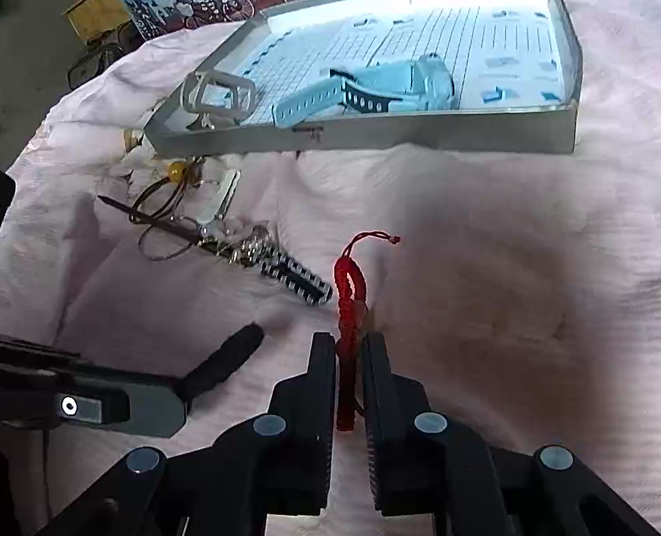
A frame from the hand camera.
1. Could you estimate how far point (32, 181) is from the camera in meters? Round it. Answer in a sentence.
Measured from the camera, point (32, 181) is 0.40 meters away.
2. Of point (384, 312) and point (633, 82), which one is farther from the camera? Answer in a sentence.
For point (633, 82) versus point (384, 312), the deeper object is point (633, 82).
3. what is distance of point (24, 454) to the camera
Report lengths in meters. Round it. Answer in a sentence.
The camera sees point (24, 454) at a depth of 0.16 meters.
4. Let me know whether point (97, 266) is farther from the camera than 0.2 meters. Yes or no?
yes
